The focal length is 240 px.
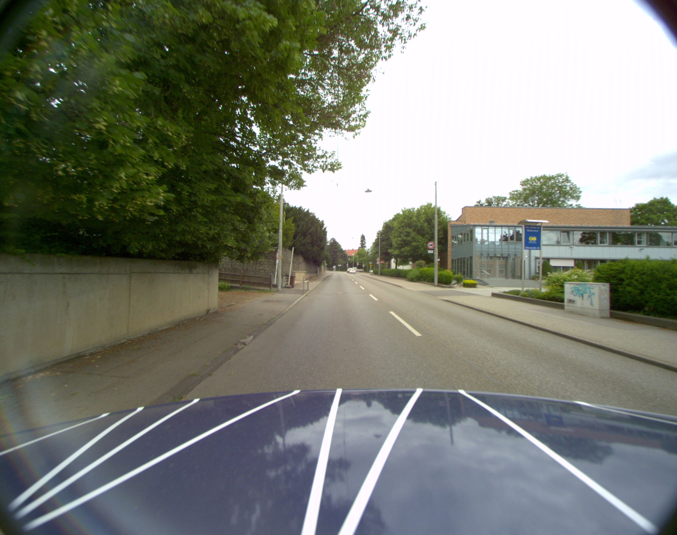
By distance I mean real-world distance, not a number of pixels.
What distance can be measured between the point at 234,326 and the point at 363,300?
6336 millimetres

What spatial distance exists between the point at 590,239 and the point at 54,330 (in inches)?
1568

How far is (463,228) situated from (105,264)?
2962cm

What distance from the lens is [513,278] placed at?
2482 centimetres

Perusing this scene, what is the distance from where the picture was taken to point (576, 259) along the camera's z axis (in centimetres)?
2473

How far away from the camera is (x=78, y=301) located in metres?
3.59

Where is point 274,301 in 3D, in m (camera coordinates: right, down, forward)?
(-3.20, 1.53, 11.58)

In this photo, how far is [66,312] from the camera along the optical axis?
3430 mm

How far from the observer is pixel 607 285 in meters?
7.33

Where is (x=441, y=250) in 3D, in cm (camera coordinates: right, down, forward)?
(1473, -287, 3441)

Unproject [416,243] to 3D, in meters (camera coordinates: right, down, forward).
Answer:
(10.62, -3.67, 32.68)

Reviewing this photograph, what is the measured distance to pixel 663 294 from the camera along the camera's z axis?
631 cm

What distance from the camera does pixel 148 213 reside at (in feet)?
7.45

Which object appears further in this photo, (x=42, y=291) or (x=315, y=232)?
(x=315, y=232)

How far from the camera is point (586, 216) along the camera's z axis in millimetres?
29856

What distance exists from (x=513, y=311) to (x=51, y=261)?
39.3 feet

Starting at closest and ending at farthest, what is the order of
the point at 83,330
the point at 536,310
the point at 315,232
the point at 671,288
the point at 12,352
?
the point at 12,352 < the point at 83,330 < the point at 671,288 < the point at 536,310 < the point at 315,232

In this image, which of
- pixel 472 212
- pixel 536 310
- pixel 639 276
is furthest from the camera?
pixel 472 212

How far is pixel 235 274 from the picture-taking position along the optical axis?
15248 millimetres

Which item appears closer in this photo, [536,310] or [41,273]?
[41,273]

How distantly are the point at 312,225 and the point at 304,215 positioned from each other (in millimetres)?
1600

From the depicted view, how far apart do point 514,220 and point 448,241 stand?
27.4ft

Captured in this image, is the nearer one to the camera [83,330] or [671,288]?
[83,330]
